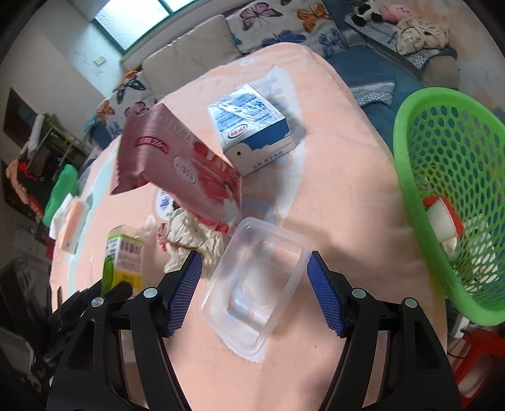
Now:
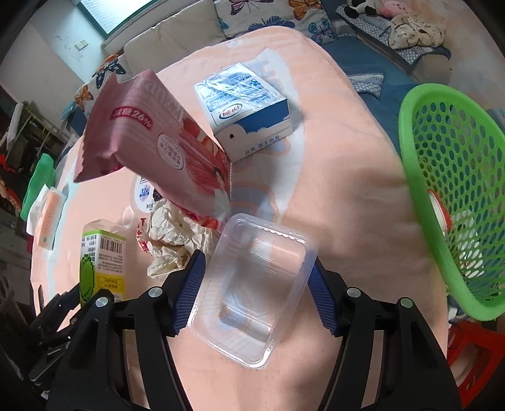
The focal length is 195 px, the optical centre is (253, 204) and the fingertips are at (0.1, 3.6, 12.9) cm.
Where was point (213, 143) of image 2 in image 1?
[222, 160]
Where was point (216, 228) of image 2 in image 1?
[226, 232]
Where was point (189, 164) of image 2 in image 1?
[200, 179]
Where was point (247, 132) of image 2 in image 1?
[252, 150]
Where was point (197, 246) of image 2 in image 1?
[209, 249]
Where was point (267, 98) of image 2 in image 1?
[268, 118]
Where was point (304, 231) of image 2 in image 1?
[302, 233]
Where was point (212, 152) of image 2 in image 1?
[221, 168]
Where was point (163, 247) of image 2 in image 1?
[180, 248]
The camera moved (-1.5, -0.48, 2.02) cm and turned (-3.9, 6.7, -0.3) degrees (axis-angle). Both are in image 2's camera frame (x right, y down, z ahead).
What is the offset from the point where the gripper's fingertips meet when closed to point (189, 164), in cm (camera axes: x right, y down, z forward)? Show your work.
In image 1: (200, 179)
Lens distortion: small
Without the rotation = (200, 179) rotated by (3.9, -6.7, 0.3) degrees = (174, 164)
Shift in x = 174 − 189 = -15 px
Pixels from centre = 174 − 253 = -79 px
Depth = (focal length × move right − pixels from centre × move ahead) / shift = (195 × (-1.5) − (-79) × 2.02) / (-15) = (-292.5 − (-159.58)) / (-15) = -132.92 / (-15) = 8.9 cm
Right of the camera ≈ -3.1 cm
Down from the camera ≈ -1.9 cm
Offset = (right, down, depth) − fingertips = (-3.1, -1.9, 8.9) − (0.1, 3.6, 12.9) = (-3.2, -5.5, -4.0) cm
Between the fingers? no
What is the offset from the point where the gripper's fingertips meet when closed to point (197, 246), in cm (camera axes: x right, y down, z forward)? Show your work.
In image 1: (209, 249)
Lens distortion: small
Without the rotation = (209, 249) rotated by (3.9, -6.7, 0.3) degrees = (185, 236)
Shift in x = 185 − 197 = -12 px
Pixels from centre = 185 − 253 = -68 px
Depth = (focal length × move right − pixels from centre × move ahead) / shift = (195 × (-1.5) − (-68) × 2.02) / (-12) = (-292.5 − (-137.36)) / (-12) = -155.14 / (-12) = 12.9 cm
Right of the camera ≈ -3.9 cm
Down from the camera ≈ 2.9 cm
Offset = (right, down, depth) − fingertips = (-3.9, 2.9, 12.9) − (0.1, 3.6, 12.9) = (-4.0, -0.7, 0.0) cm
Between the fingers? maybe
